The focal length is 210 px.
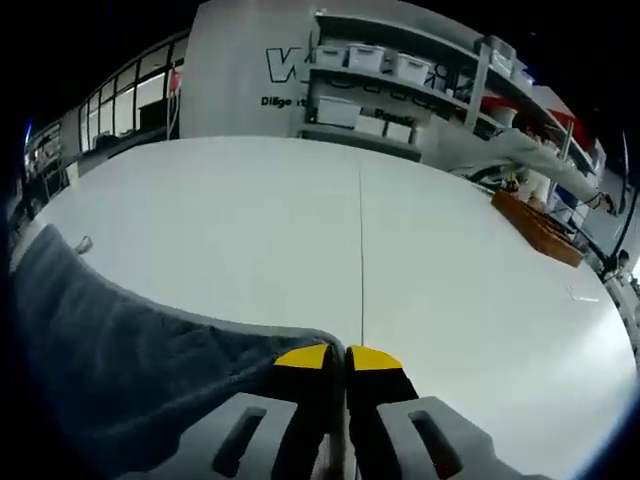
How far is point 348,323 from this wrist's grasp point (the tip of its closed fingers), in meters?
0.016

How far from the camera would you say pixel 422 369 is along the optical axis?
0.388 feet

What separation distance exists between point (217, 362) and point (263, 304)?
0.183ft

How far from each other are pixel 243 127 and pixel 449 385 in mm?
2748

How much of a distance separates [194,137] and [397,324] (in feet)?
9.901

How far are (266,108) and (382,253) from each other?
2.490 metres

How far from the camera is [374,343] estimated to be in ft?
0.436

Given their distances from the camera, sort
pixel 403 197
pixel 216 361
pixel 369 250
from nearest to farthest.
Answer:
pixel 216 361, pixel 369 250, pixel 403 197

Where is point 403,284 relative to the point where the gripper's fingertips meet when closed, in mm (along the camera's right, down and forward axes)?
(53, -24, 56)

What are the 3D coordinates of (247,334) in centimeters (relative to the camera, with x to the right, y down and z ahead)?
(-5.5, 5.5, 12.2)

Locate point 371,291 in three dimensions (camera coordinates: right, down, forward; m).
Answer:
(0.032, 0.035, 0.172)

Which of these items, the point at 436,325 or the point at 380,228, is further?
the point at 380,228

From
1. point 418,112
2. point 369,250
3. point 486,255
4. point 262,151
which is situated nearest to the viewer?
point 369,250

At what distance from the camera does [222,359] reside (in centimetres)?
10.3

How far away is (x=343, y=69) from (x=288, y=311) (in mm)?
1802

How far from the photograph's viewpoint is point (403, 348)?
0.131 m

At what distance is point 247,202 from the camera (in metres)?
0.260

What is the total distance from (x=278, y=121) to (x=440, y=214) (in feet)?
7.697

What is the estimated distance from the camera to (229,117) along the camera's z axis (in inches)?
77.04

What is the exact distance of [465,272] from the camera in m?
0.212

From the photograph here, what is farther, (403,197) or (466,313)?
(403,197)

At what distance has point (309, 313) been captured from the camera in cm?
14.6

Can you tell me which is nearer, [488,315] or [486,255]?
[488,315]

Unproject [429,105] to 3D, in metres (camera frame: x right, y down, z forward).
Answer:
(1.079, -1.606, 1.769)

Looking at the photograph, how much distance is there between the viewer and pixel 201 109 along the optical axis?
1.805m

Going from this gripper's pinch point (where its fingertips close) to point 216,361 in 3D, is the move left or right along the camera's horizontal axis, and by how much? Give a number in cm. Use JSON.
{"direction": "left", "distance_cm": 8.1}

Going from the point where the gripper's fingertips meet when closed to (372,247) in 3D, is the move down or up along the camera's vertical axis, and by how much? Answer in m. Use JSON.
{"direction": "up", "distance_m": 0.058}
